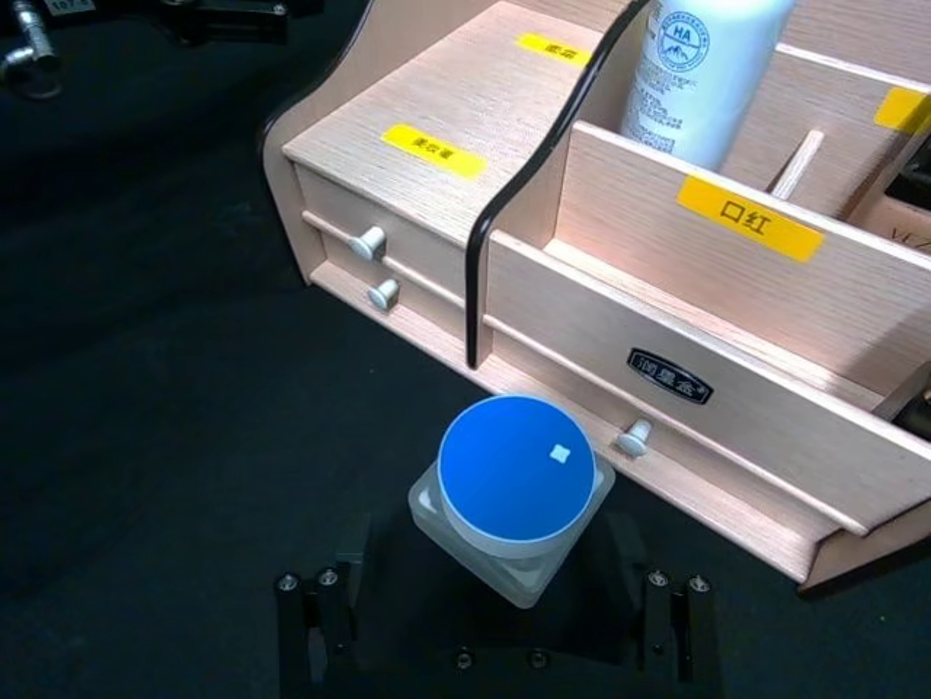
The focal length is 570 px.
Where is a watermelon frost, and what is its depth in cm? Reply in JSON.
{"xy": [517, 482], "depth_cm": 19.0}
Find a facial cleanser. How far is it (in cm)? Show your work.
Position in the image: (706, 73)
Endpoints: (644, 41), (757, 87)
Size in the image = sqrt((757 - 644)**2 + (87 - 41)**2) = 122 px
Physical size ~ 4.2 cm
Distance from the camera = focal length * physical size / size in the image = 570 * 4.2 / 122 = 19.6 cm
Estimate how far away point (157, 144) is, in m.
0.389
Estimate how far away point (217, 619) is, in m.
0.218
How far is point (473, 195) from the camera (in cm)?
23.0
